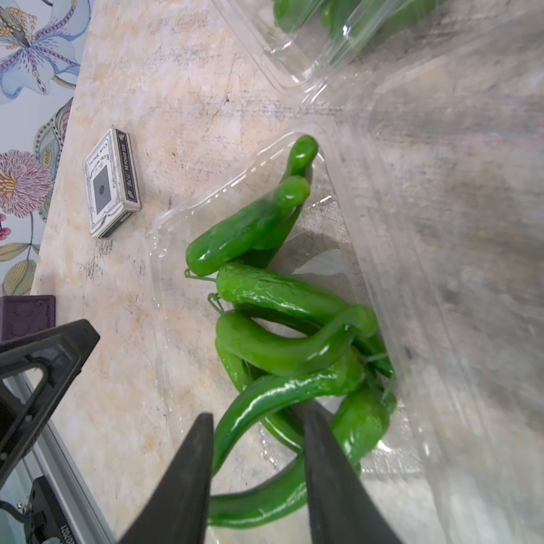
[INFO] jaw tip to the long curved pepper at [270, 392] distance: 0.037 meters
